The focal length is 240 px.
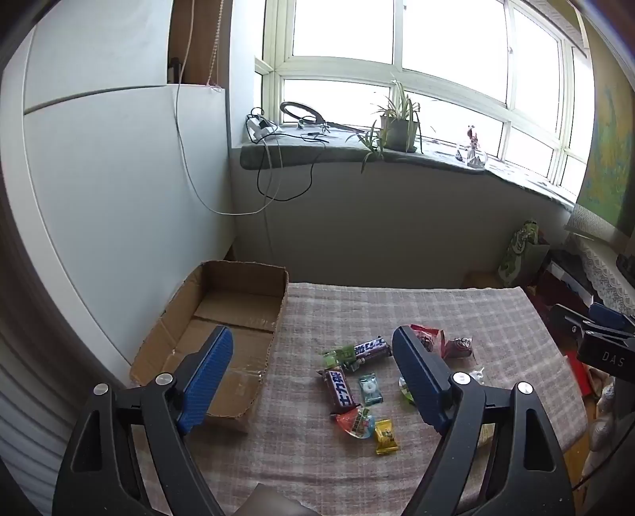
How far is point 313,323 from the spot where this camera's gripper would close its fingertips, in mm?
272

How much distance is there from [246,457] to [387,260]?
792mm

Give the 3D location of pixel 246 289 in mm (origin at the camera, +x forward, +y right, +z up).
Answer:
(436, -121, -45)

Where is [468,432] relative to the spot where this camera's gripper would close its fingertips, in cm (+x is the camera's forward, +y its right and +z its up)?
(-8.3, 4.6, -1.4)

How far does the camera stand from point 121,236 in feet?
0.941

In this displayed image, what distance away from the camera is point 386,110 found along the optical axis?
2.082 feet

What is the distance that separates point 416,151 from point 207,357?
2.871 feet

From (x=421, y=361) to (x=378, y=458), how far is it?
23.6 cm

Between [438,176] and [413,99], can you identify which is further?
[413,99]

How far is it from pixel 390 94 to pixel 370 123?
0.780 ft

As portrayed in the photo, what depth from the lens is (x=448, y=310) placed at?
1.381ft

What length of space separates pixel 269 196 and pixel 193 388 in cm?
73.6

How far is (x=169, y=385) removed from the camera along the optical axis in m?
0.070

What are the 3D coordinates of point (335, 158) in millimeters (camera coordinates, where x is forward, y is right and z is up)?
(682, 68, 318)

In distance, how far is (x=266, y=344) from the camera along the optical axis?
0.352 meters

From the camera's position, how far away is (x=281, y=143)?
687mm

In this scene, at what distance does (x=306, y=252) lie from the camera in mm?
863

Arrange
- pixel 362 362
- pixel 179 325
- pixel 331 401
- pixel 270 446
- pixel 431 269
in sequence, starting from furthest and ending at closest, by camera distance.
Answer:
1. pixel 431 269
2. pixel 179 325
3. pixel 362 362
4. pixel 331 401
5. pixel 270 446

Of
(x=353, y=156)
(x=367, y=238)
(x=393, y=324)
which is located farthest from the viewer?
(x=367, y=238)

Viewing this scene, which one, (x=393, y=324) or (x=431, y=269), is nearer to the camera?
(x=393, y=324)

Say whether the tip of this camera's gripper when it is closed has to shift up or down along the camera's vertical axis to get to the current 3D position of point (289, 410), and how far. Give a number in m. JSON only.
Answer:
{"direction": "down", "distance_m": 0.152}

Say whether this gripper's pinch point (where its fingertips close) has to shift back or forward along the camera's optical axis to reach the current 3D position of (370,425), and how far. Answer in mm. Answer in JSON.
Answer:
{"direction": "forward", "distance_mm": 111}

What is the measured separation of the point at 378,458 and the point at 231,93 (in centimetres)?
91.0

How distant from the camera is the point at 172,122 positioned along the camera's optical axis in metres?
0.366

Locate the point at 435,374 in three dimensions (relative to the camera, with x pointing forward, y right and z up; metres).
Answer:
(0.077, 0.046, -0.041)

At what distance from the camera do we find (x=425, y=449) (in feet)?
0.714

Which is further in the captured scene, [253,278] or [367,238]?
[367,238]
